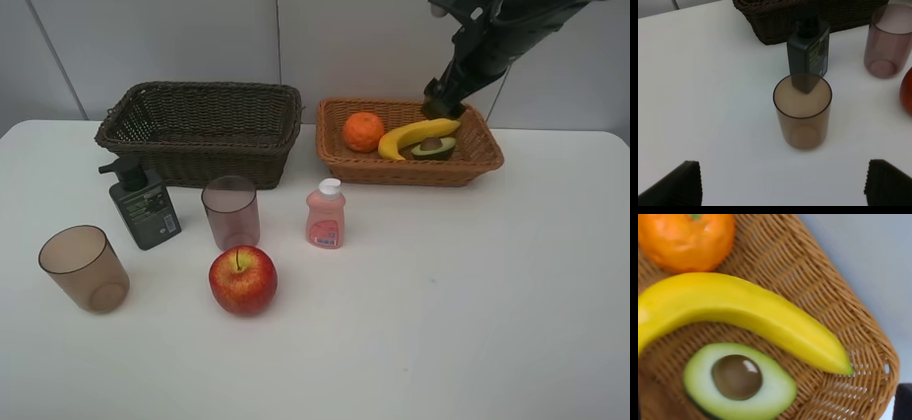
* **TCP approach offset of the banana seen at (731, 315) (m):** 0.13
* **the banana seen at (731, 315) left/right of gripper:** left
